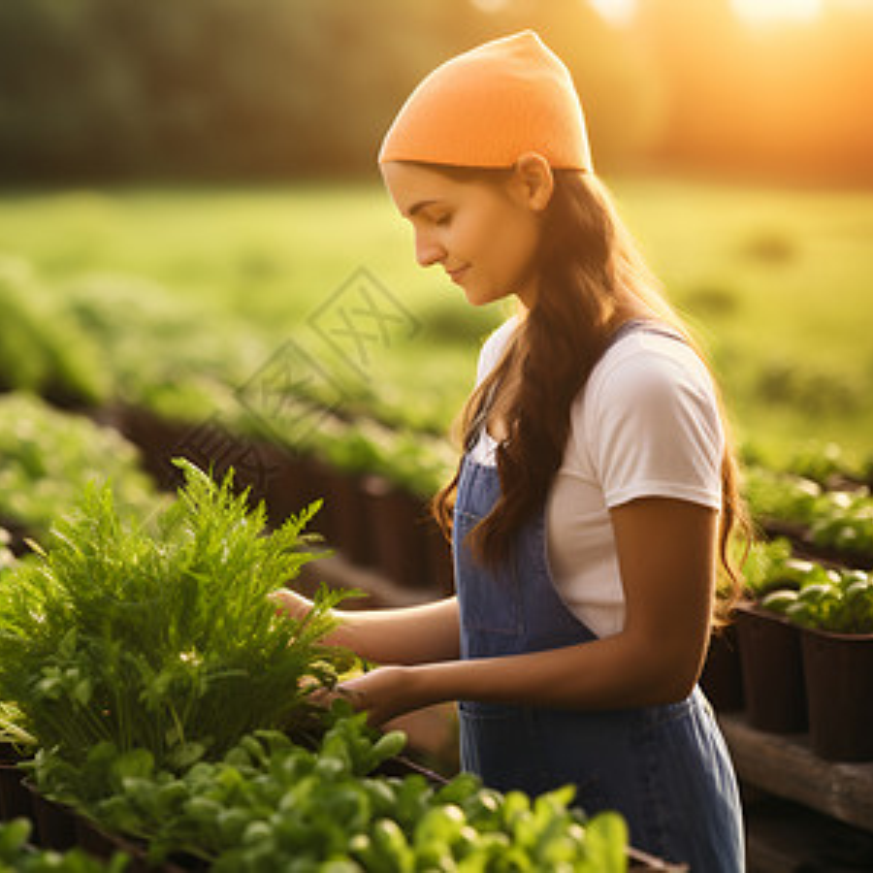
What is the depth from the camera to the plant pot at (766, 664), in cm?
277.0
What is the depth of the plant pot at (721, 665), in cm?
295.3
